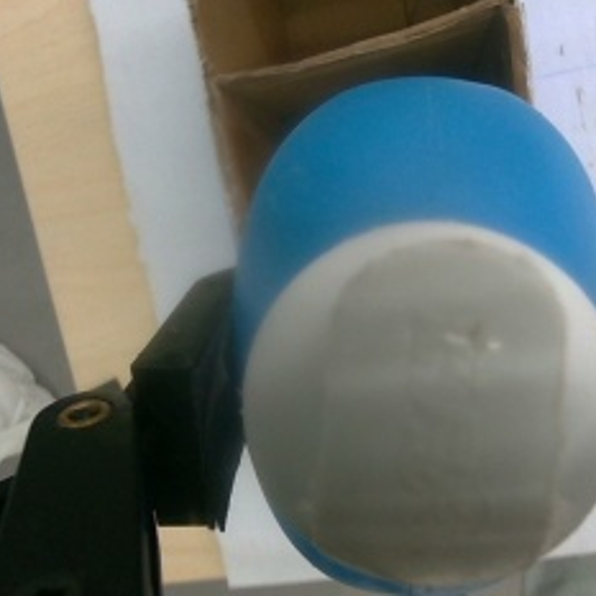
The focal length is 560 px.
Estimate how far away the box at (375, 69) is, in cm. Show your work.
Actual size ≈ 9.8 cm
Edges: (211, 103), (522, 40)
Size in pixels = √((522 − 211)² + (103 − 40)²) = 317 px
Depth = focal length × actual size / size in pixels = 560 × 9.8 / 317 = 17.3 cm
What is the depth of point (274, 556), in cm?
38.4
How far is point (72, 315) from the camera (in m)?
0.398
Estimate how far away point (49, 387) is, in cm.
113.8
